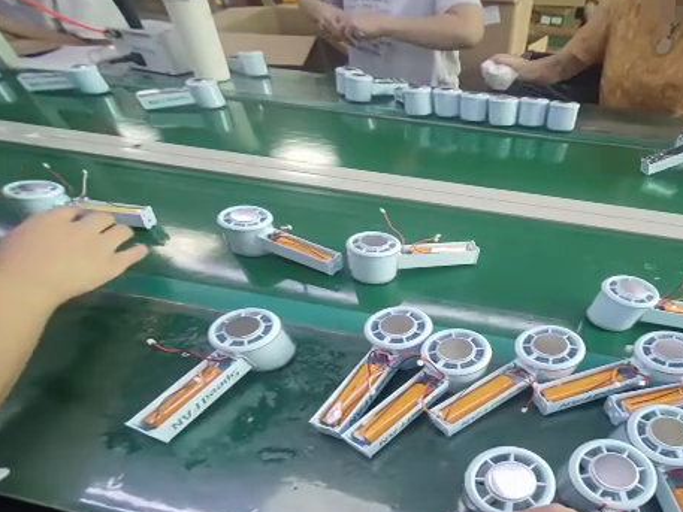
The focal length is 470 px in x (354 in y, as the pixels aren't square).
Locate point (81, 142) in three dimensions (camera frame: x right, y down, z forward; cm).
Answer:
(-44.0, -25.1, 106.3)

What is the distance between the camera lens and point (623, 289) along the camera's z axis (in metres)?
0.424

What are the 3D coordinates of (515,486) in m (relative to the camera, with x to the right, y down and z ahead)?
(0.105, 0.191, 0.255)

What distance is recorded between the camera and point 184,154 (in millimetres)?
936

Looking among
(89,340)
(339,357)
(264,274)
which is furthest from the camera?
(264,274)

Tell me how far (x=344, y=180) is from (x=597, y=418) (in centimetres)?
58.2

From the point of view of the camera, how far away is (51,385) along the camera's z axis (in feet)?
1.615

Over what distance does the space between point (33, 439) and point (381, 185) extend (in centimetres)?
55.8

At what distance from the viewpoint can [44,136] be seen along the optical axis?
1.088 meters

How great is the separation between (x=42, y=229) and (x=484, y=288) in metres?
0.447

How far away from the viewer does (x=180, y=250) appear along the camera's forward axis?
1.806 meters

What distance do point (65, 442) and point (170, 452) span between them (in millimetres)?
92

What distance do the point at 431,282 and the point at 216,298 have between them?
0.240 metres

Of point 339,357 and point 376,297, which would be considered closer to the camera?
point 339,357

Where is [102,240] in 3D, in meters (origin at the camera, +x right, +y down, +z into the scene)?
(-0.230, -0.013, 0.567)

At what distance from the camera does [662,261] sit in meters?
0.542

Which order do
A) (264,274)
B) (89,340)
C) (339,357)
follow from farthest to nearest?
1. (264,274)
2. (89,340)
3. (339,357)

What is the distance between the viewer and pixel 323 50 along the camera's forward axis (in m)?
1.653

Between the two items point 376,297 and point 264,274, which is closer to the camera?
point 376,297

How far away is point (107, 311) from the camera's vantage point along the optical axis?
0.580 metres

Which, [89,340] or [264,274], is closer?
[89,340]

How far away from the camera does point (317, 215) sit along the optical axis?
75.3 centimetres

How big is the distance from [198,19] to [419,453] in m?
1.268
